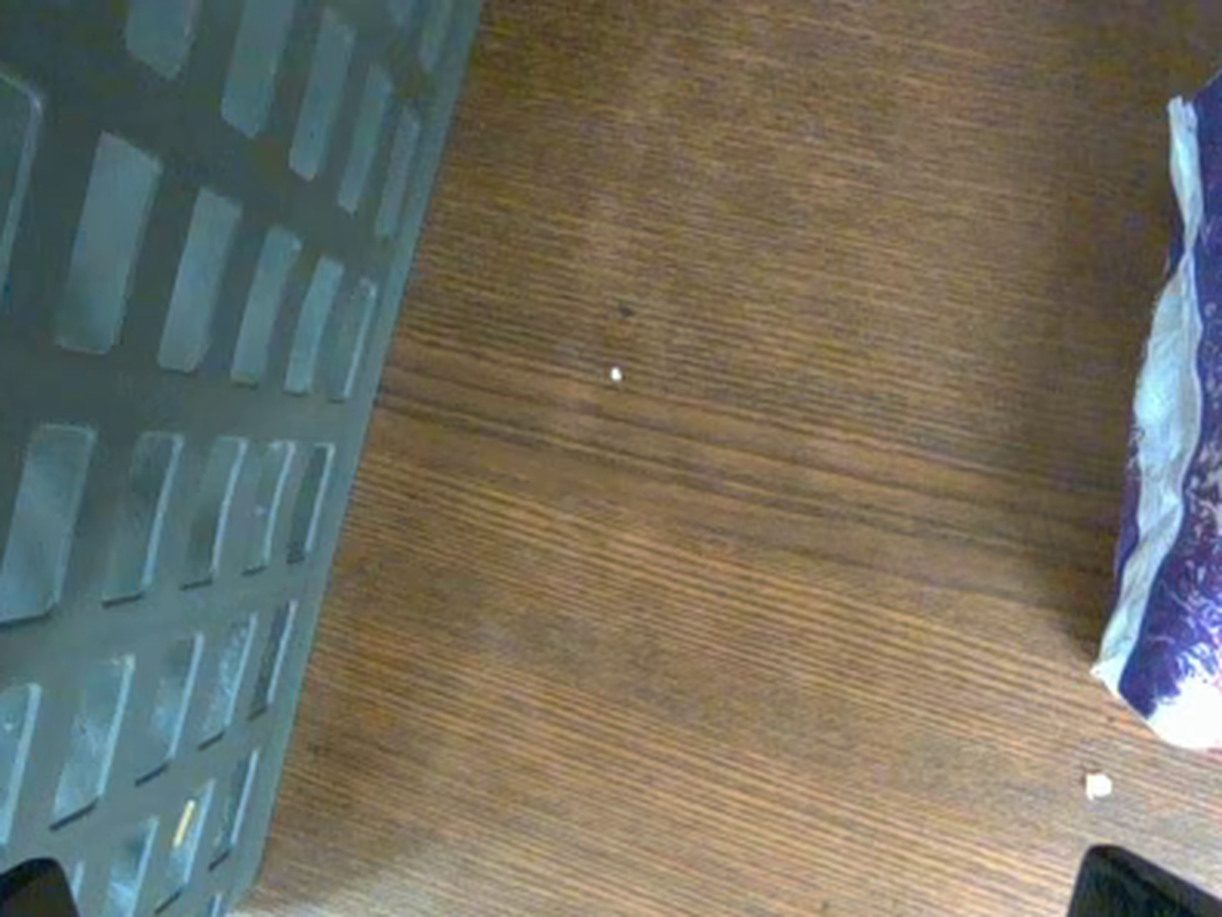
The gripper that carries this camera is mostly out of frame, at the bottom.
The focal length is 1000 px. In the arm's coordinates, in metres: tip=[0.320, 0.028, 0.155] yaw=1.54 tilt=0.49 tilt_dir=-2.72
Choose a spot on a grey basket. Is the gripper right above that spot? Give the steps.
Grey basket: pixel (7, 229)
Spot straight below the gripper: (724, 677)
Offset right in the picture ≈ -0.066 m
Offset up in the picture ≈ 0.070 m
Picture right, in the arm's axes = (cos(yaw), sin(yaw)) = (cos(1.54), sin(1.54)) = (0.031, 1.000)
Picture up, in the arm's axes = (-sin(yaw), cos(yaw)) = (-1.000, 0.031)
Move = offset right × picture right + offset up × picture up = -0.066 × (0.031, 1.000) + 0.070 × (-1.000, 0.031) = (-0.072, -0.064) m
New position = tip + move = (0.320, 0.028) + (-0.072, -0.064) = (0.248, -0.036) m
Length of the move = √((-0.072)² + (-0.064)²) = 0.096 m
Lined up (within 0.02 m)? 0.096 ≥ 0.02, so no
